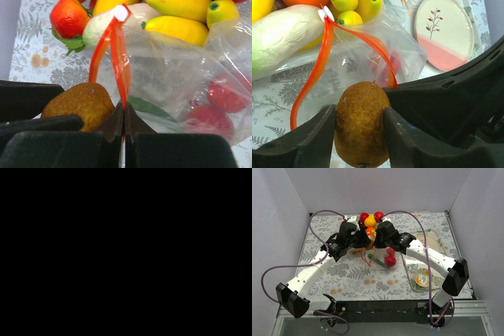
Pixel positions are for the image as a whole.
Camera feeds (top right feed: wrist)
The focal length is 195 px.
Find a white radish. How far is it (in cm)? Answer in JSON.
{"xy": [276, 41], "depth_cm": 21.0}
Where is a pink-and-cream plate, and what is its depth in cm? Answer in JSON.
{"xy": [443, 31], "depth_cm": 51.4}
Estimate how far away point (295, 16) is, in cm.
22.4
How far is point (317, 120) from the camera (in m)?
0.11
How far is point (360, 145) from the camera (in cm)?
13.4
